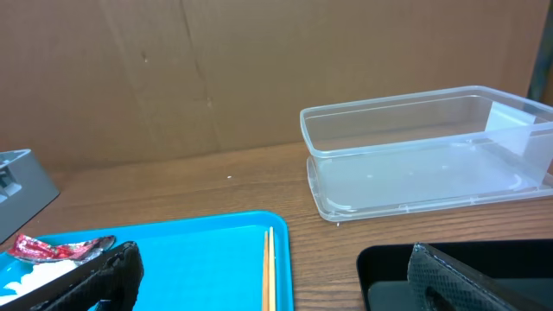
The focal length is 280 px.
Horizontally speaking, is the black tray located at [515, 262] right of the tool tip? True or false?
True.

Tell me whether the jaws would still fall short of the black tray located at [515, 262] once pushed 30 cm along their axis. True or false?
False.

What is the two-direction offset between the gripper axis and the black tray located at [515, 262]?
Right 22.2 cm; down 12.6 cm.

